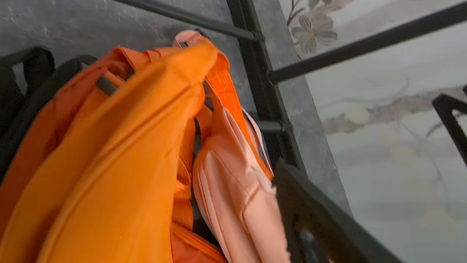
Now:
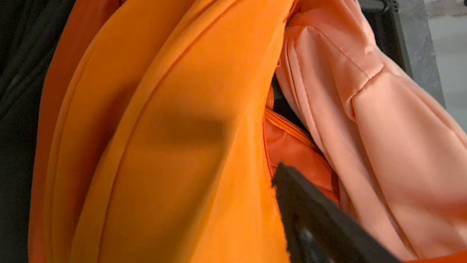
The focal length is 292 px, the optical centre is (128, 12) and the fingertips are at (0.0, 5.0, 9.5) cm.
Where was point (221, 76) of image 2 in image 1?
[116, 205]
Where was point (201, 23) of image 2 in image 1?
[103, 164]
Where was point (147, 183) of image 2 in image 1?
out of view
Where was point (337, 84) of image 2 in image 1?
[233, 200]
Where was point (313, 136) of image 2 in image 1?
[224, 253]
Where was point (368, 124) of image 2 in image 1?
[257, 237]
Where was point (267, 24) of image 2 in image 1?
[149, 162]
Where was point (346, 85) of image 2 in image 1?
[238, 201]
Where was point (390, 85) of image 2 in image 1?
[264, 200]
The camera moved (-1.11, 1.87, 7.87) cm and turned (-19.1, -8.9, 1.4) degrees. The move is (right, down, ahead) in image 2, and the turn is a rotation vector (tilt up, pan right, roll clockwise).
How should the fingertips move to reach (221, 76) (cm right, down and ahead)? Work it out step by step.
Match in image 1: (116, 205)
Lens distortion: small
Without the rotation = (116, 205) rotated by (19.1, 8.9, -1.4) degrees = (163, 87)
Disparity in x = 163 - 221 = -58 px
Pixels from centre = 163 - 128 = 35 px
Depth = (focal length * move right - pixels from centre * move ahead) / disparity = (292 * (-1.11) - 35 * 7.87) / (-58) = (-324.12 - 275.45) / (-58) = -599.57 / (-58) = 10.3 cm
Right of the camera ~ 3.3 cm
Down from the camera ~ 2.1 cm
Offset = (right, down, depth) - fingertips = (3.3, 2.1, 10.3) - (0.0, 5.0, 9.5) = (3.3, -2.9, 0.8) cm
If I closed now, would that point be between the fingertips? no
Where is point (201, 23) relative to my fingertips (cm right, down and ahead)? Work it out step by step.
Match in image 1: (103, 164)
Lens distortion: small
Without the rotation = (103, 164) rotated by (19.1, 8.9, -1.4) degrees = (151, 55)
Disparity in x = 151 - 201 = -50 px
Pixels from centre = 151 - 128 = 23 px
Depth = (focal length * move right - pixels from centre * move ahead) / disparity = (292 * (-1.11) - 23 * 7.87) / (-50) = (-324.12 - 181.01) / (-50) = -505.13 / (-50) = 10.1 cm
Right of the camera = (x - centre x) * depth / focal length = (201 - 128) * 10.1 / 292 = 2.5 cm
Down from the camera = (y - centre y) * depth / focal length = (23 - 12) * 10.1 / 292 = 0.4 cm
Offset = (right, down, depth) - fingertips = (2.5, 0.4, 10.1) - (0.0, 5.0, 9.5) = (2.5, -4.6, 0.6) cm
If I closed now, would that point be between the fingertips? no
